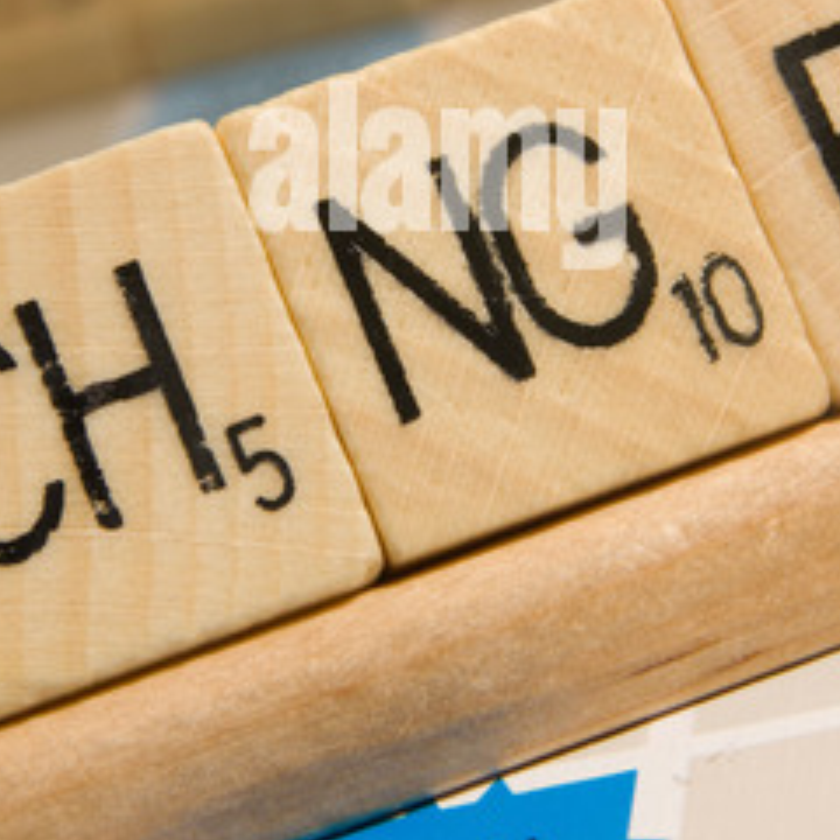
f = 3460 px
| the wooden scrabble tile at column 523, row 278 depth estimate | 13.1 cm |
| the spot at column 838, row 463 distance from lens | 12.9 cm |
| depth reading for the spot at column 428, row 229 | 13.0 cm |
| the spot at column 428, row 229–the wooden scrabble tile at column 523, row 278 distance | 0.4 cm |
